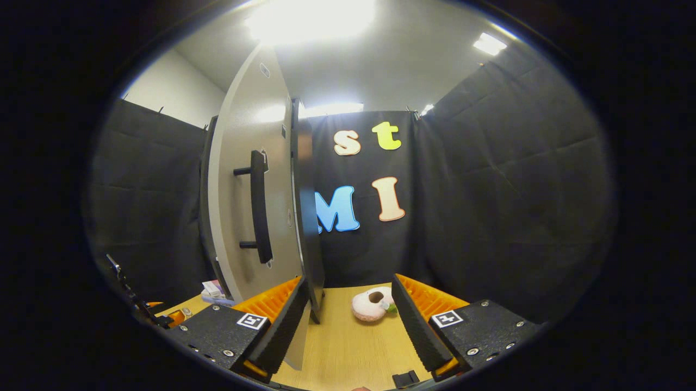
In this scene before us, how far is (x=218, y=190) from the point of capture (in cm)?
13.7

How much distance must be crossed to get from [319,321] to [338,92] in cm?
260.5

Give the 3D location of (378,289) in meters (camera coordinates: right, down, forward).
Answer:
(0.117, 0.409, 0.606)

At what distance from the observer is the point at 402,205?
0.976m

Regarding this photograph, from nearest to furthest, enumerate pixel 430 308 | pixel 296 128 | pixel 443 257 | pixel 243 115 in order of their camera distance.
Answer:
1. pixel 430 308
2. pixel 243 115
3. pixel 296 128
4. pixel 443 257

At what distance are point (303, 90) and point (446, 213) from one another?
2.321 m

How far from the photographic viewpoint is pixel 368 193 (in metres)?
1.002

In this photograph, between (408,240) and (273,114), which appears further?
(408,240)

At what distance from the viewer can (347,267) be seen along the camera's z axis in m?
0.951

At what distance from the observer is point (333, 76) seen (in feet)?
5.317

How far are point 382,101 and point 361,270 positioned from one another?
7.938 feet

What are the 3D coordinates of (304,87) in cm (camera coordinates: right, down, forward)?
(-58.8, -167.0, 179.8)

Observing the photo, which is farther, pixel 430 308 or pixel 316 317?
pixel 316 317

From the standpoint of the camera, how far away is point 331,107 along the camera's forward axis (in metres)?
2.179

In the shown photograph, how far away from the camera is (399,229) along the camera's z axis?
958 millimetres

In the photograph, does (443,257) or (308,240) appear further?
(443,257)

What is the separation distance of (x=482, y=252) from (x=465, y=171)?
1.407ft

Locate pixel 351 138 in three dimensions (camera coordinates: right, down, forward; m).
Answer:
(0.013, -0.451, 1.077)

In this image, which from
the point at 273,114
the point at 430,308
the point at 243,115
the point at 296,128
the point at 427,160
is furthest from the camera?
the point at 427,160

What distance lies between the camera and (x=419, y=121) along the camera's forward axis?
996 millimetres

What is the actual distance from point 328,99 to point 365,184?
1897mm

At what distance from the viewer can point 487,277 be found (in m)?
0.505

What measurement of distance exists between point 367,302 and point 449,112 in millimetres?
1104
